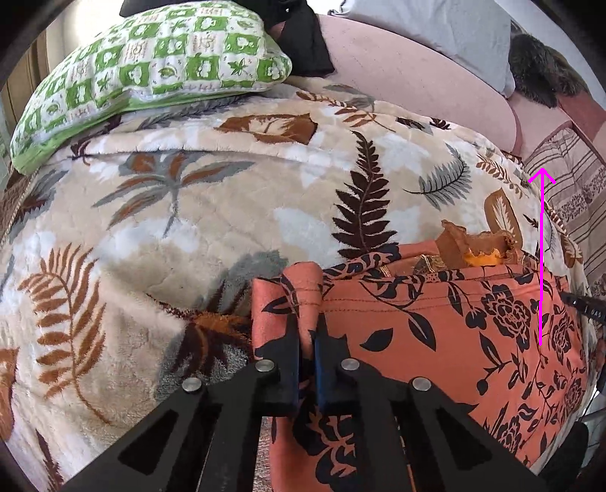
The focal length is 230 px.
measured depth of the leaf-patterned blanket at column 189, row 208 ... 18.4cm
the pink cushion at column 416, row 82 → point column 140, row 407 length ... 63.9cm
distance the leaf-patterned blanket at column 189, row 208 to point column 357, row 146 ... 22.0cm
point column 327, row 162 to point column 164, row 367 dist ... 24.5cm
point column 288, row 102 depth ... 31.9cm
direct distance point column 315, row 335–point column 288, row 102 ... 36.7cm
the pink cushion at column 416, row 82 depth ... 34.6cm
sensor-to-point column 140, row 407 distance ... 9.6cm
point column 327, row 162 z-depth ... 24.3cm
